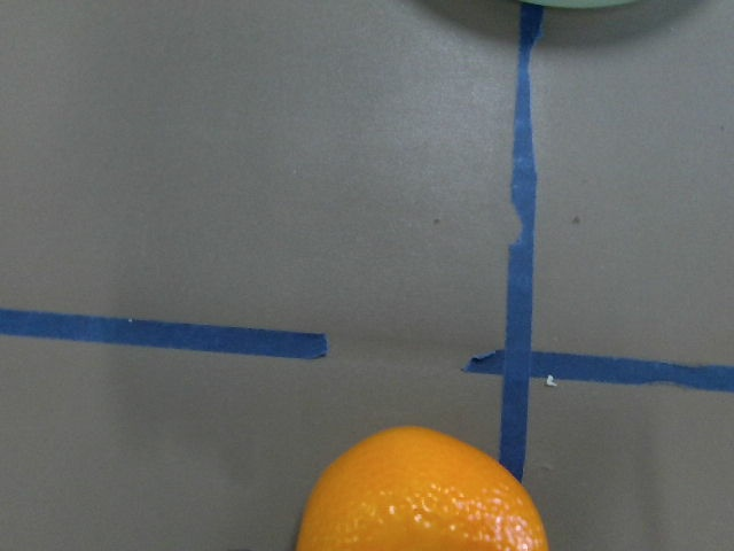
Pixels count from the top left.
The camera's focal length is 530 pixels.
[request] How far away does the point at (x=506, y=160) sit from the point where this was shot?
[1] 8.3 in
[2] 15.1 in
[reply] [1]
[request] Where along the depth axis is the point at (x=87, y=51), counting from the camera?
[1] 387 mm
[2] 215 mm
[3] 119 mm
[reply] [2]
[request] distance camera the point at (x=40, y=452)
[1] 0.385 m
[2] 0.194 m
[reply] [2]
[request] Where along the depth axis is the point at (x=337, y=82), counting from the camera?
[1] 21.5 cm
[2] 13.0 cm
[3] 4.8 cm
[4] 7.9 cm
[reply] [1]
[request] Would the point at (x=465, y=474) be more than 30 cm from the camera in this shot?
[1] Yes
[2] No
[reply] [2]
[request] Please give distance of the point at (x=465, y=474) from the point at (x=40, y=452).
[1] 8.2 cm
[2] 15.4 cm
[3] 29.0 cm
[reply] [2]
